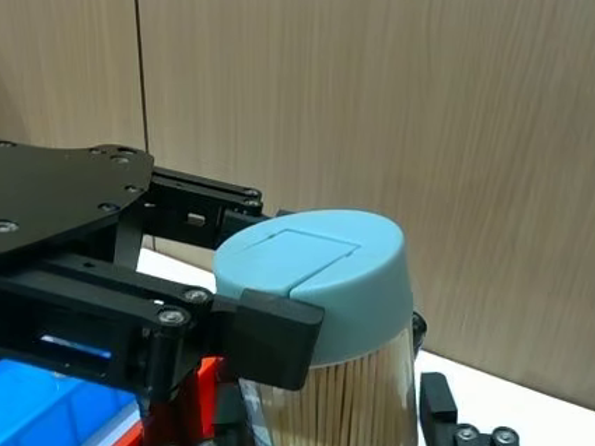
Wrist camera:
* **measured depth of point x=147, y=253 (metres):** 0.755
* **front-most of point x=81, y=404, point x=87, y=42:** point x=81, y=404
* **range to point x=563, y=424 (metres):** 0.517
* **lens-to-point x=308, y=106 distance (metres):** 0.565
